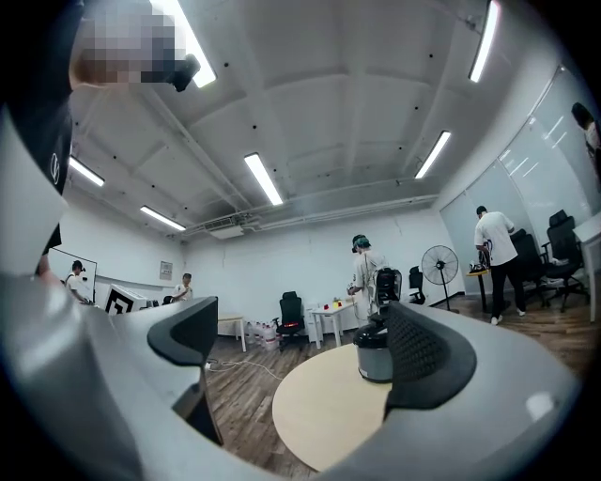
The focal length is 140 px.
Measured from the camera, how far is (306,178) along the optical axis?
359.3 cm

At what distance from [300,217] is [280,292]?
6.346 ft

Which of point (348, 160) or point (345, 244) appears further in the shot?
point (345, 244)

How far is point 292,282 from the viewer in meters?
3.432

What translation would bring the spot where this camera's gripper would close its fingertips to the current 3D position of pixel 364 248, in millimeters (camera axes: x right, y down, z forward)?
(802, 112, 1528)

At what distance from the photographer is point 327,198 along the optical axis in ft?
13.352

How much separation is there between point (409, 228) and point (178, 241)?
24.854 ft

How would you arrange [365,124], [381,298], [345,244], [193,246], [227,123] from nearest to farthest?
1. [381,298]
2. [227,123]
3. [365,124]
4. [345,244]
5. [193,246]

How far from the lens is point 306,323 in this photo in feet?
9.717

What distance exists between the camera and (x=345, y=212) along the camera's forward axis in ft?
10.940

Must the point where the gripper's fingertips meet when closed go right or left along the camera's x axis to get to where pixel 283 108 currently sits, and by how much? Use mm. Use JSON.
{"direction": "left", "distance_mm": 270}

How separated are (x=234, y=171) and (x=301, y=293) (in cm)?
325.4

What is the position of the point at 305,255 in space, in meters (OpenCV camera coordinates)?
(0.154, 0.520, 3.631)

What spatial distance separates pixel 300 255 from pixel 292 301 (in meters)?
1.166

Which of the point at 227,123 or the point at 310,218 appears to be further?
the point at 310,218

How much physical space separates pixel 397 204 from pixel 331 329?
11.476ft

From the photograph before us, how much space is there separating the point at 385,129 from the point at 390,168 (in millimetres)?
1393

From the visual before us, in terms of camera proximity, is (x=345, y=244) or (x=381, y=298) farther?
(x=345, y=244)

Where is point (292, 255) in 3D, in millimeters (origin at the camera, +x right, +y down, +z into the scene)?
(-189, 528, 3691)

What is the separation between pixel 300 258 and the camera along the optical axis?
11.863ft

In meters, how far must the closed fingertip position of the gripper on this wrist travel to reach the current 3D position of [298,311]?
3.337

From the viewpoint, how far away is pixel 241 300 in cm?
346.8

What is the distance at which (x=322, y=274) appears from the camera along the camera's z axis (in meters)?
3.375

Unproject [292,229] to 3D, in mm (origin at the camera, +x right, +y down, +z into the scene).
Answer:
(-201, -149, 3948)

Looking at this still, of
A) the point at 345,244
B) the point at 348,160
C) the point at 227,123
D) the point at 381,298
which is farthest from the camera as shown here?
the point at 345,244

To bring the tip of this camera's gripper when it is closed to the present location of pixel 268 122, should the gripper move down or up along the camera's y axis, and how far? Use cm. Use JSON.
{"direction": "up", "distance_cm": 200.2}

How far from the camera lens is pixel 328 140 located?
262.9 centimetres
